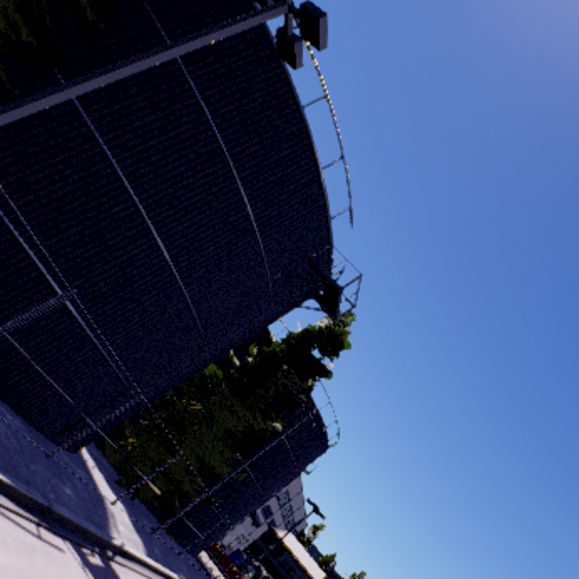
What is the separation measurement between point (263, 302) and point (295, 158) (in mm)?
5363

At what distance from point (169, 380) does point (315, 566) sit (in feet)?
218

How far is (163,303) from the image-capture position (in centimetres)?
1836

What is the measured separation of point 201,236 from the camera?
18192mm

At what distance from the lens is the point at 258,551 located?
2696 inches

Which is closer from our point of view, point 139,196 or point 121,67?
point 121,67

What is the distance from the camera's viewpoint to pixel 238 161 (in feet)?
59.5

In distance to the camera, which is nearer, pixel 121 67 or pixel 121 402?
pixel 121 67

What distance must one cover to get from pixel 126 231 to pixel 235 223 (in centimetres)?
343

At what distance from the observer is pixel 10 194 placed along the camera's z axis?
611 inches

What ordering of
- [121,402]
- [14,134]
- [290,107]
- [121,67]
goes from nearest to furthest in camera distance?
1. [121,67]
2. [14,134]
3. [290,107]
4. [121,402]

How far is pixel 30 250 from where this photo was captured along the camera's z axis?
15.8m

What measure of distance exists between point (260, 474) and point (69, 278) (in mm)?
23461

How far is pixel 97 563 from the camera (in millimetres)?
12870

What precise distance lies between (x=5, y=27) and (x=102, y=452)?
23.6 meters

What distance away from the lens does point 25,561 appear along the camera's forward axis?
893 cm

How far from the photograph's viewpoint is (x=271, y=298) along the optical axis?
2115 cm

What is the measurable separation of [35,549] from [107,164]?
1033cm

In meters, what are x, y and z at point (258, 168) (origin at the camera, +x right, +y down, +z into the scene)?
(-0.82, -3.75, 18.55)

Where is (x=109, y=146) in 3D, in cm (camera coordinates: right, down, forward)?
(-468, -369, 1643)

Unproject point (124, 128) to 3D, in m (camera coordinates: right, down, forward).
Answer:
(-4.31, -4.23, 16.59)

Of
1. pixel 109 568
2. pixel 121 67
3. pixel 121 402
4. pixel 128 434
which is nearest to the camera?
pixel 121 67

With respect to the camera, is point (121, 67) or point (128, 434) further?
point (128, 434)
